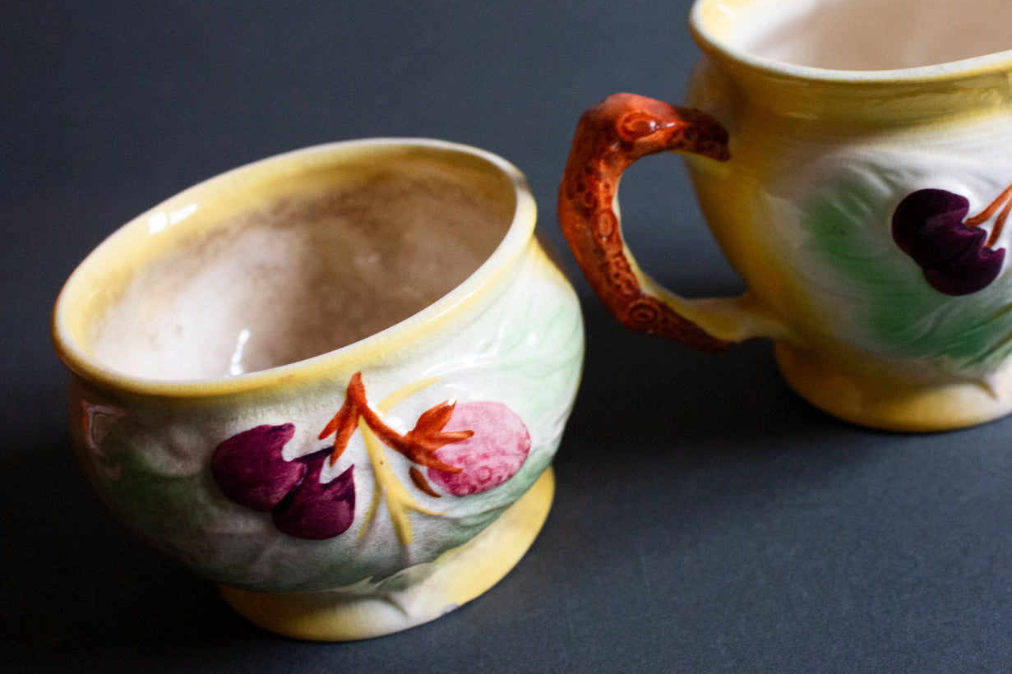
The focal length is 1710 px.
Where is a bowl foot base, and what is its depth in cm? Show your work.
Position in the image: (411, 596)
Edges: (266, 629), (547, 515)
Apparent size = sqrt((547 - 266)^2 + (629 - 515)^2) = 303 px
Actual size: about 5.7 cm
Depth = focal length * actual size / apparent size = 1710 * 5.7 / 303 = 32.2 cm
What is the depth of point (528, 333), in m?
0.302
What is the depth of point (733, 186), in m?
0.328
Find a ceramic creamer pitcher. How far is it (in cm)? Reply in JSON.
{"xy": [892, 161], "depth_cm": 30.8}
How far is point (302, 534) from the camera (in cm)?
28.6
